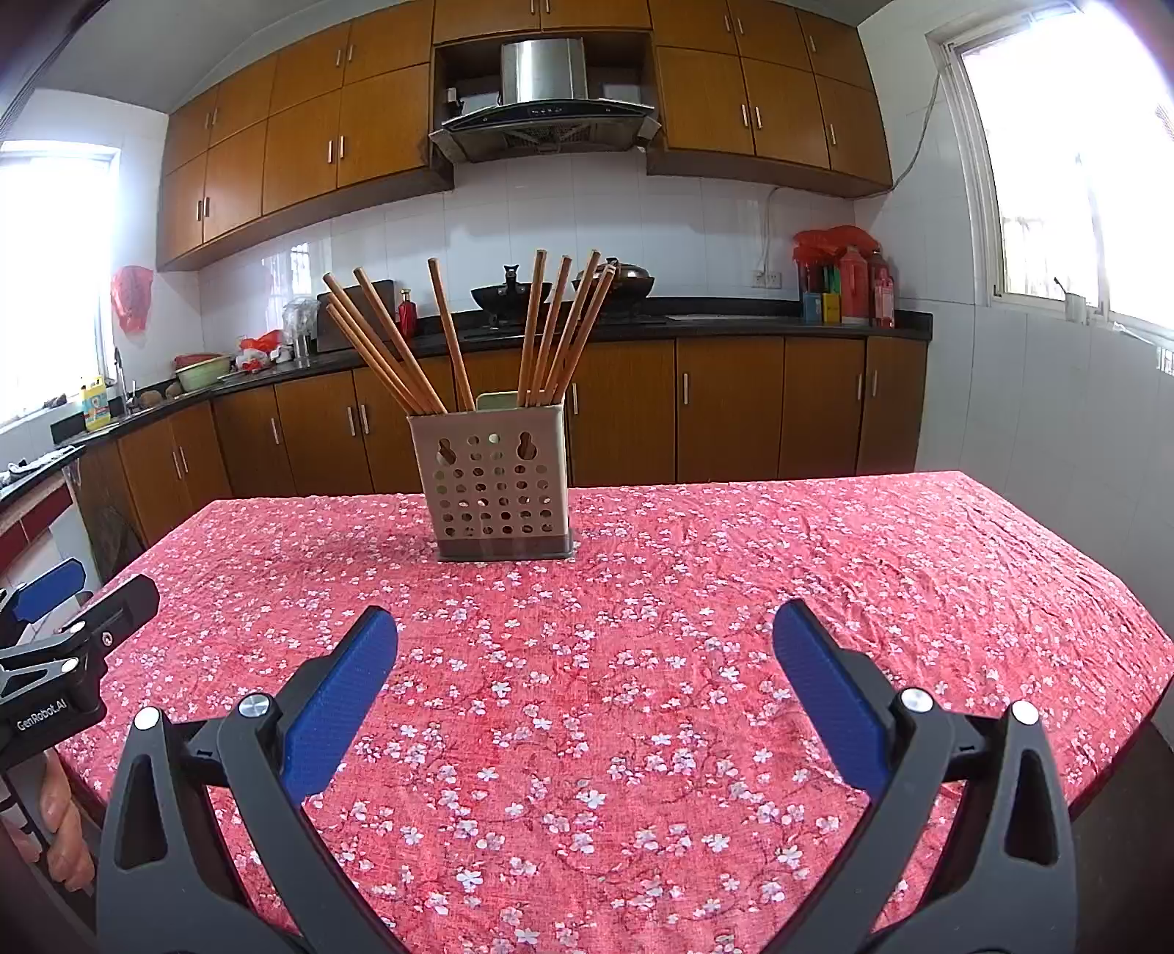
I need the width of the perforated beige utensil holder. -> Around 12.8 centimeters across.
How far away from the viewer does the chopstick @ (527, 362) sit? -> The camera is 33.8 centimeters from the chopstick @ (527, 362).
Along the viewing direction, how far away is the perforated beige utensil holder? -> That's 38.1 centimeters.
